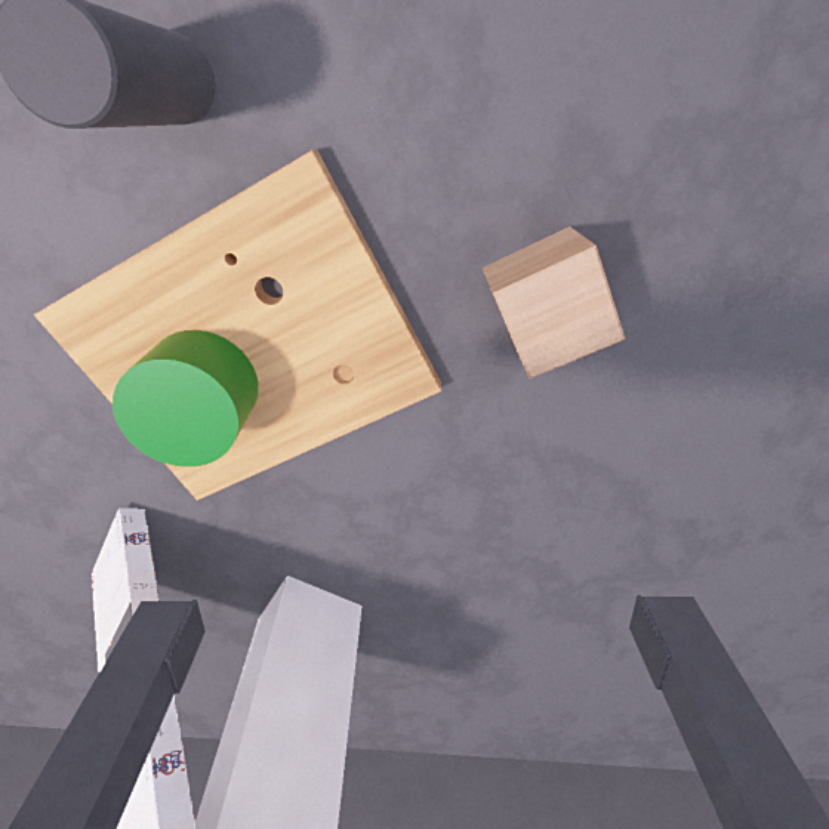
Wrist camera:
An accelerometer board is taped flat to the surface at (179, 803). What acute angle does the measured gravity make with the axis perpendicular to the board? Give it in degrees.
90 degrees.
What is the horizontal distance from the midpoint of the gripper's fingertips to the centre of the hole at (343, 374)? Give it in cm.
3.4cm.
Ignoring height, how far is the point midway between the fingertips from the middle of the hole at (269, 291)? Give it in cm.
7.1cm.
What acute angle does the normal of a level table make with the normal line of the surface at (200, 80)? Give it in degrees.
90 degrees.
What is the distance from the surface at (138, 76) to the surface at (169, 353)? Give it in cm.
9.9cm.
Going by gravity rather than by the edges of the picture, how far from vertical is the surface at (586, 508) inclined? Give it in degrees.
90 degrees.
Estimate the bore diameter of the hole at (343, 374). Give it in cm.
1.0cm.
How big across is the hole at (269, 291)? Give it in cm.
1.2cm.
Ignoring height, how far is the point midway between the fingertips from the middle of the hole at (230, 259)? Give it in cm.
8.9cm.
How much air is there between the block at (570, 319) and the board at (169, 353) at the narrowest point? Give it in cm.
3.9cm.
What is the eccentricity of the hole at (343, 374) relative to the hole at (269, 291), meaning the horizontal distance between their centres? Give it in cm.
4.9cm.
